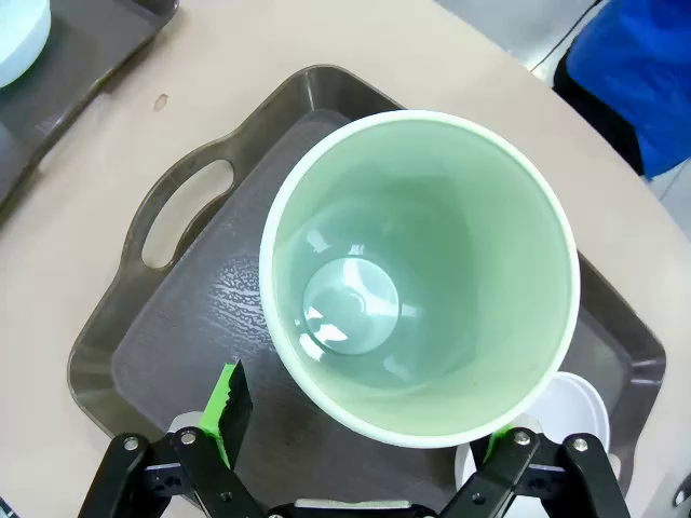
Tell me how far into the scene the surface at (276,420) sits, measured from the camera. Approximately 23.4 cm.
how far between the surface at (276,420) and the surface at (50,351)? Approximately 17.6 cm.
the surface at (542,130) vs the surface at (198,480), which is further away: The surface at (542,130).
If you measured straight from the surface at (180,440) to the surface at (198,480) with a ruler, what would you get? Approximately 1.8 cm.
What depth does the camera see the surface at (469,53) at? Approximately 30.3 cm.
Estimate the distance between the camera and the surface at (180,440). Approximately 9.1 cm.
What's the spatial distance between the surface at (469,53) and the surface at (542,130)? Approximately 9.4 cm.
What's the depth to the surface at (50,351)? Approximately 22.2 cm.
